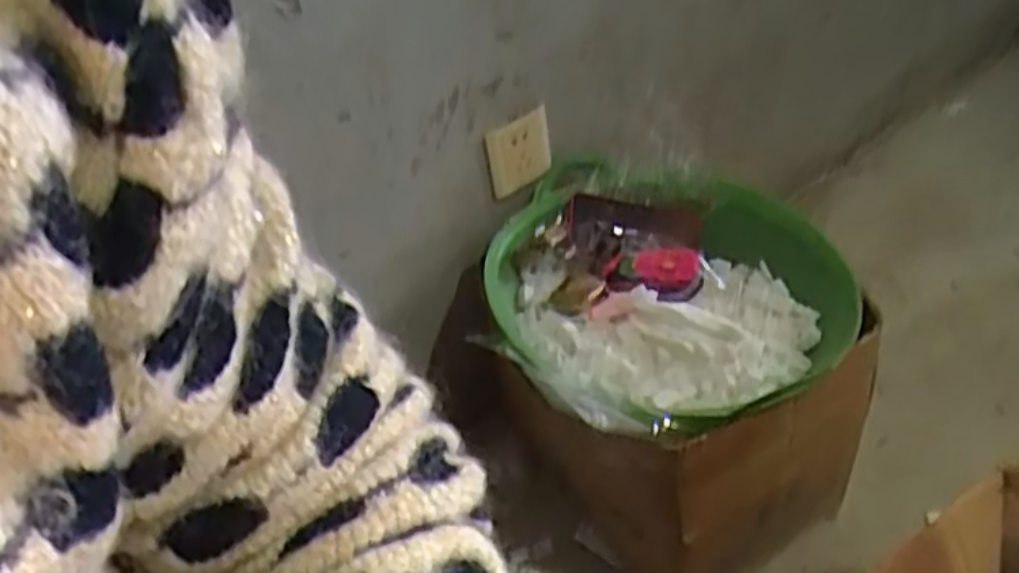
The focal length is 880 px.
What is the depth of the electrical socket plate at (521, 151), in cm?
104.4
